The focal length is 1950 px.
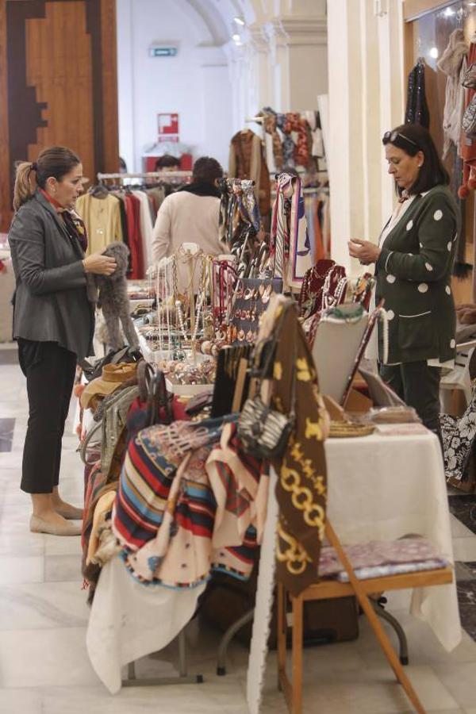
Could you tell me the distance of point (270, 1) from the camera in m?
22.8

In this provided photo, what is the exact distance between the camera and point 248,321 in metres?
7.27

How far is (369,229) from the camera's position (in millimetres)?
12359

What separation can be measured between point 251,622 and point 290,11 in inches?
653

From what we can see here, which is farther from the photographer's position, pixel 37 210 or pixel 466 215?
pixel 466 215

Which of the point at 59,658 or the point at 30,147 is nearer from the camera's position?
the point at 59,658

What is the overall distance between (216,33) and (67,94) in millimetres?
16996

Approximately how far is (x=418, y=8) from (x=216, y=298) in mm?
3388

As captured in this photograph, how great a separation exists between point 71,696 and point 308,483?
1.17 m

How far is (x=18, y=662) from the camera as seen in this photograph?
6.26 m

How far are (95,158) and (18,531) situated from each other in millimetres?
10641

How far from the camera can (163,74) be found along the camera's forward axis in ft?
118

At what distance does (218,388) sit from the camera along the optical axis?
5904 mm

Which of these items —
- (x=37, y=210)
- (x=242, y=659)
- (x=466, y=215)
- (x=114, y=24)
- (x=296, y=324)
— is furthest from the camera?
(x=114, y=24)

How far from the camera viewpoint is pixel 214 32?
116 ft

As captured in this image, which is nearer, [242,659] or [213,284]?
[242,659]

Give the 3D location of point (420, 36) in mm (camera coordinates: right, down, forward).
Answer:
(1038, -1824, 11121)

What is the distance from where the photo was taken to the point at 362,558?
5422 millimetres

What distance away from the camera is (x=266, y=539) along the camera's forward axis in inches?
217

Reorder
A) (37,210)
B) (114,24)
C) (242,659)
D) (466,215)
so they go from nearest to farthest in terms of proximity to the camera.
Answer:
(242,659)
(37,210)
(466,215)
(114,24)

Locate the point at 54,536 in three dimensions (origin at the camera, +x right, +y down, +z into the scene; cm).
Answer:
(-79, 78, 843)

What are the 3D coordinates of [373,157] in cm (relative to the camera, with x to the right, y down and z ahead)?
(85, -125, 1222)

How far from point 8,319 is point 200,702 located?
12.6 m
